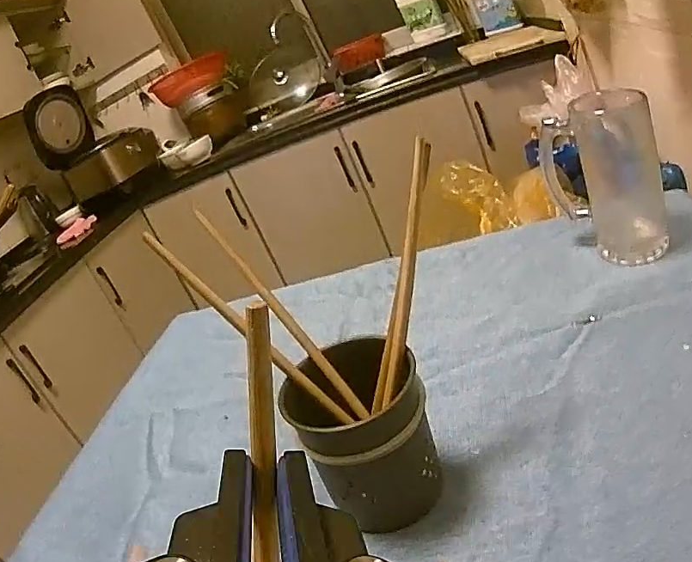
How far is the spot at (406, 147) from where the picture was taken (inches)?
Somewhere near 57 inches.
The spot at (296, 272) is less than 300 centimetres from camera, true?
yes
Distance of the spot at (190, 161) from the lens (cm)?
About 161 centimetres.
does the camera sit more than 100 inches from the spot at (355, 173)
no
